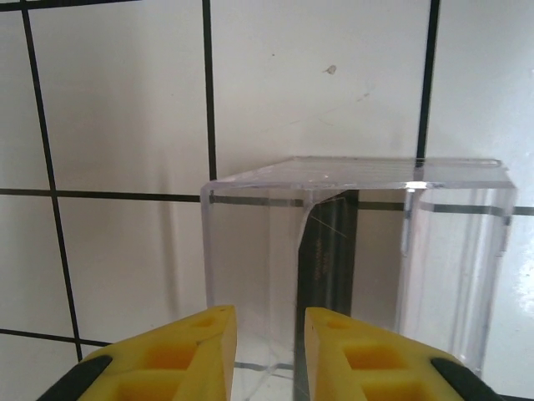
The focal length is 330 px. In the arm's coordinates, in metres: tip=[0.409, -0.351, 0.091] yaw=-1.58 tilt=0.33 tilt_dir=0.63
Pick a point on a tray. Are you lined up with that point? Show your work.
Tray: at (455, 251)
Spot straight below the gripper: (299, 239)
Gap right in the image ~ 0.074 m
Gap up in the image ~ -0.001 m
Image right, in the arm's axes = (cos(yaw), sin(yaw)) = (cos(-1.58), sin(-1.58)) = (-0.009, -1.000)
Image up, in the arm's axes = (-sin(yaw), cos(yaw)) = (1.000, -0.009)
Move = gap right * image right + gap up * image up = 0.074 * (-0.009, -1.000) + (-0.001) * (1.000, -0.009) = (-0.002, -0.074) m
New position = tip + move = (0.409, -0.351) + (-0.002, -0.074) = (0.407, -0.425) m
Distance to move = sqrt((-0.002)**2 + (-0.074)**2) = 0.074 m
Lined up (within 0.02 m)? 0.074 >= 0.02, so no
